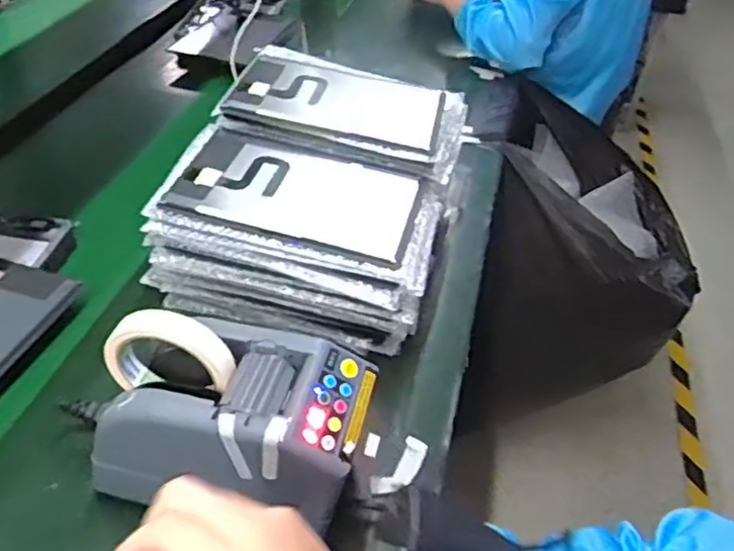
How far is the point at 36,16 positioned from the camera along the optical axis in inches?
54.25

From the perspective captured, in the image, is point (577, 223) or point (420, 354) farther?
point (577, 223)

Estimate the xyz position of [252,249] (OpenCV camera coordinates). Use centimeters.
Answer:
(-11.4, -2.6, 65.6)

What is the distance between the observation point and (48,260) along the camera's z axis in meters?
0.75

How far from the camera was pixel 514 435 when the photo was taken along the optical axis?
1411mm

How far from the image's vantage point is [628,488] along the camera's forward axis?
4.657ft

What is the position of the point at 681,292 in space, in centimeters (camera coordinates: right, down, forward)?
(59.6, 3.3, 124.9)

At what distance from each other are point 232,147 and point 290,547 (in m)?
0.54

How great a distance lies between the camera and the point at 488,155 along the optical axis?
3.484 feet

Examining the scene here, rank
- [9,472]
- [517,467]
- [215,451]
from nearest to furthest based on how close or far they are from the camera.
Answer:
1. [215,451]
2. [9,472]
3. [517,467]

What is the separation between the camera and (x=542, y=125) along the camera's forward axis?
4.480 feet

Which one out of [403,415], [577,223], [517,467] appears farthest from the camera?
[517,467]

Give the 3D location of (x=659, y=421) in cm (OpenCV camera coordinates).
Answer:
(67.1, 33.4, 150.6)

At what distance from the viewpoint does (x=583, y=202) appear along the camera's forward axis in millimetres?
1253

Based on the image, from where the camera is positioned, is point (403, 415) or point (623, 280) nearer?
point (403, 415)

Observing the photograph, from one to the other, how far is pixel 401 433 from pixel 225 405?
0.703 ft

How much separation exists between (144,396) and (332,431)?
0.15 m

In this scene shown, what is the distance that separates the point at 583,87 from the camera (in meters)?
1.42

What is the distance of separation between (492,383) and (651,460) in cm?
41.1

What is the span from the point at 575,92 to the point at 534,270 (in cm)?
44.2

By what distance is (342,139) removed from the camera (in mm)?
772

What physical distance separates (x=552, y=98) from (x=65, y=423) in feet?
3.60

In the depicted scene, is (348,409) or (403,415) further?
(403,415)
